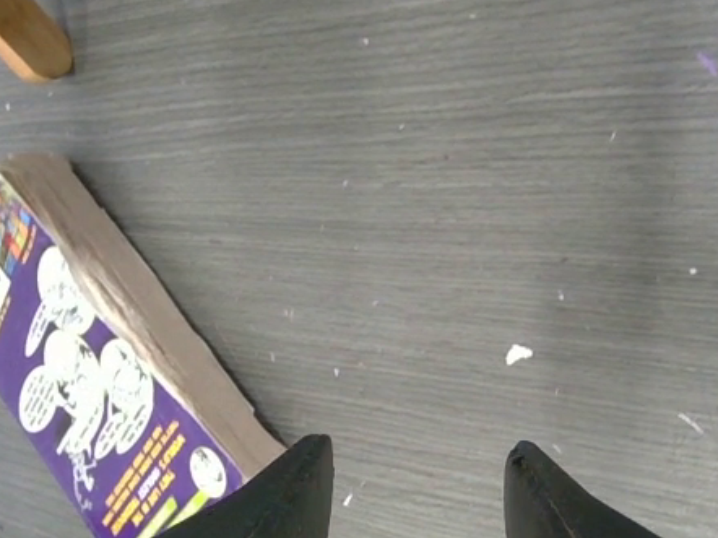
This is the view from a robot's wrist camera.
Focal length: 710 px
Suppose a hand presses on the camera-view right side of the larger purple book @ (119, 392) and shoves it sideways; will the larger purple book @ (119, 392) go toward the gripper or away from the gripper? Return JSON.
Answer: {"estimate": "away from the gripper"}
Which side of the gripper, left or right, faces toward the larger purple book @ (119, 392) in the camera image? Return JSON.
Answer: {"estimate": "left"}
